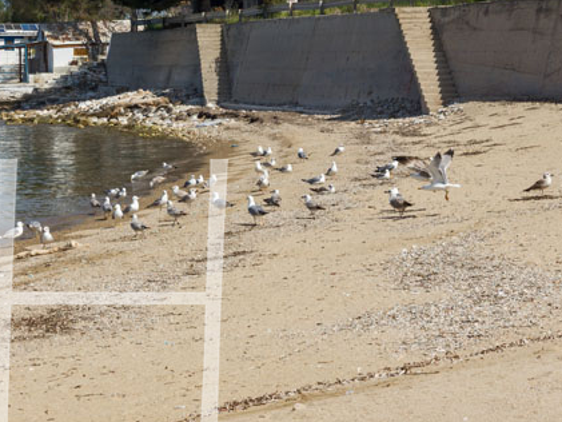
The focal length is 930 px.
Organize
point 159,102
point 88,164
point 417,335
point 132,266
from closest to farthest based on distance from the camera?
1. point 417,335
2. point 132,266
3. point 88,164
4. point 159,102

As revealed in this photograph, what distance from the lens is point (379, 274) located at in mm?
11145

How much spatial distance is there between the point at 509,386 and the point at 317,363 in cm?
183

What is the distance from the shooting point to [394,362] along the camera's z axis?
314 inches

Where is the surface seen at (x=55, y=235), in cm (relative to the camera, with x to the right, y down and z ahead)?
(-455, 50, 1869)

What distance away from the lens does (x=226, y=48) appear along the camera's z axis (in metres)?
48.3

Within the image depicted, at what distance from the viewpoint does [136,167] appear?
3015 centimetres

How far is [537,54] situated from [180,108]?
74.7ft

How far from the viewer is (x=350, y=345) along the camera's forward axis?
8.60 m

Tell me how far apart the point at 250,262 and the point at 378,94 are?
22270 millimetres

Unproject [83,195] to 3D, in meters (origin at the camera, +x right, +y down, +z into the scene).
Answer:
(-5.29, -0.41, 24.77)

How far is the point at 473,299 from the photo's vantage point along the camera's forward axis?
9.61m

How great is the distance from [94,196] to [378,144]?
8420 mm

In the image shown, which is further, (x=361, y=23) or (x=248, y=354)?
(x=361, y=23)

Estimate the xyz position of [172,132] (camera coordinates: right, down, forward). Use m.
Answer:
(-4.75, -3.42, 40.57)

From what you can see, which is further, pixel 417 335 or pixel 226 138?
pixel 226 138

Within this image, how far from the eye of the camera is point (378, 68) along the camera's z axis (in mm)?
34496

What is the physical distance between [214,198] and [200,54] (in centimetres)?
3114

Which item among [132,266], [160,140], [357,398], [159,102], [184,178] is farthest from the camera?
[159,102]

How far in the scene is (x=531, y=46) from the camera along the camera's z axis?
2781 cm

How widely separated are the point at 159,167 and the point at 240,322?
64.9 ft

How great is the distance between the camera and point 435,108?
3020 centimetres

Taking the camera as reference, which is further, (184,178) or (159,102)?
(159,102)
